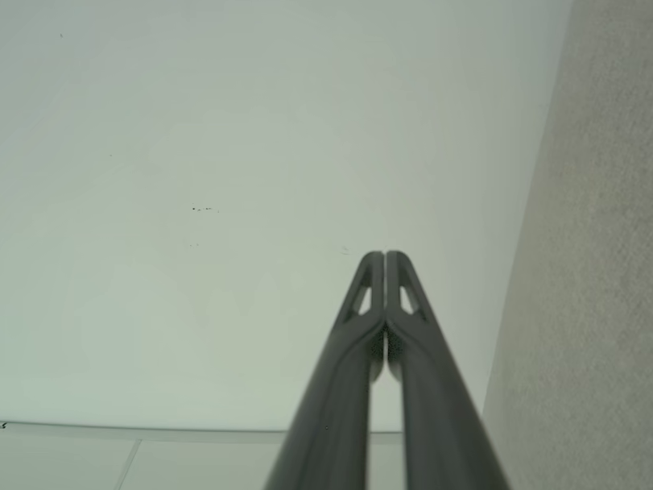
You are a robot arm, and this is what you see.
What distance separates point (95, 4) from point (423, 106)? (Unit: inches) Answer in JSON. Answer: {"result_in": 16.3}
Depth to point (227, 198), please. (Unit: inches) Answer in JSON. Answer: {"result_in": 23.4}
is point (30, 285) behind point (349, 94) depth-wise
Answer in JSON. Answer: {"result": true}
